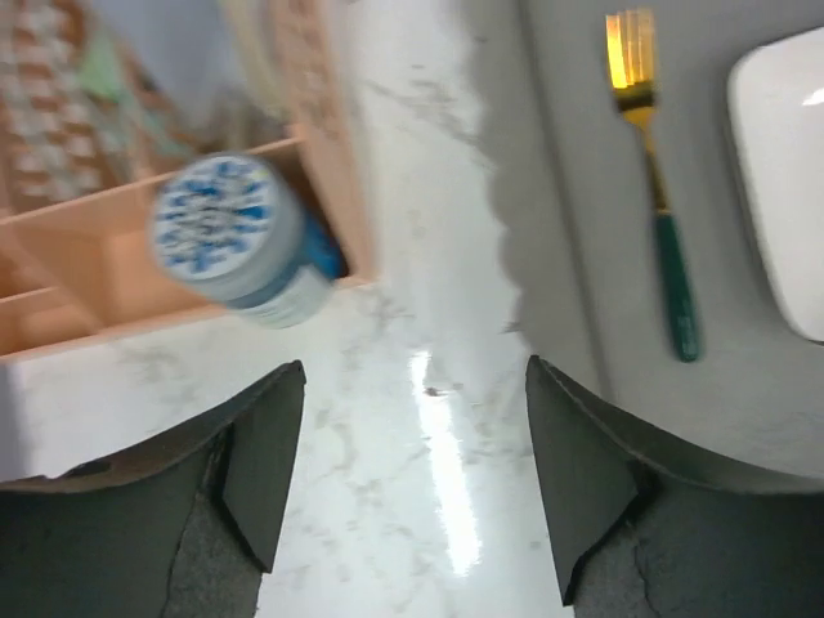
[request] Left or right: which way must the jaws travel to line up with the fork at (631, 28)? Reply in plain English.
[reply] To center on the fork at (631, 28), the arm must translate right.
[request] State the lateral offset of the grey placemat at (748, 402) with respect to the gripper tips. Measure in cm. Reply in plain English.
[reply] To be in line with the grey placemat at (748, 402), the fingertips should slide 18.2 centimeters right.
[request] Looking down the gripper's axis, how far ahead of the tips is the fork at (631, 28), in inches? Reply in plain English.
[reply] Projected onto the approach axis, the distance from the fingertips to the fork at (631, 28) comes to 8.6 inches.
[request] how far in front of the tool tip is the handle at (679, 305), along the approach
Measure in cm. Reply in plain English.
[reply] In the pointing direction, the distance still to close between the jaws and the handle at (679, 305) is 9.6 centimeters.
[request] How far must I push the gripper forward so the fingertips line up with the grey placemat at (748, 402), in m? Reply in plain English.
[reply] The fingertips would draw even with the grey placemat at (748, 402) after a forward move of 0.055 meters.
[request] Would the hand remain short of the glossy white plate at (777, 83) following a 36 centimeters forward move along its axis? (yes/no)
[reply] no
